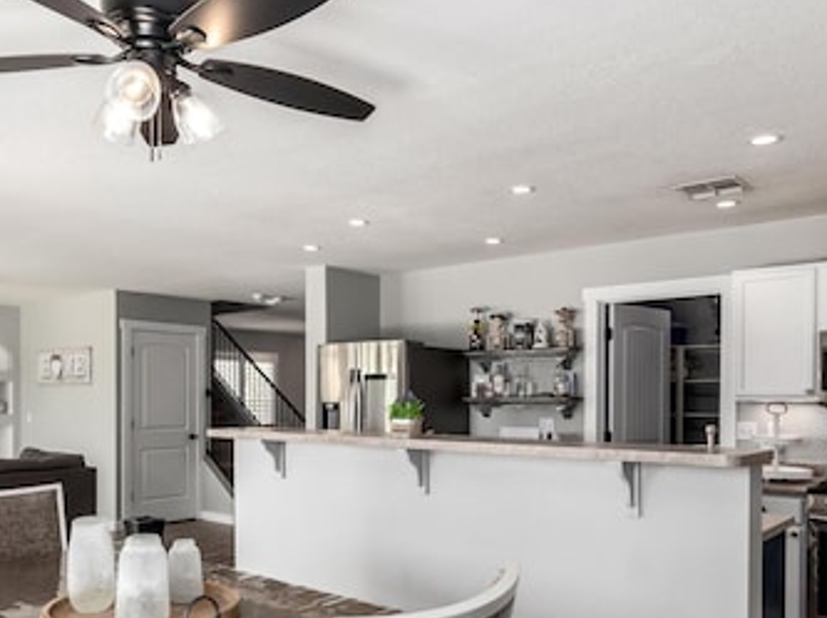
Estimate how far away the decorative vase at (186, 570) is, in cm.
196.7
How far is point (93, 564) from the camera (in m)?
1.86
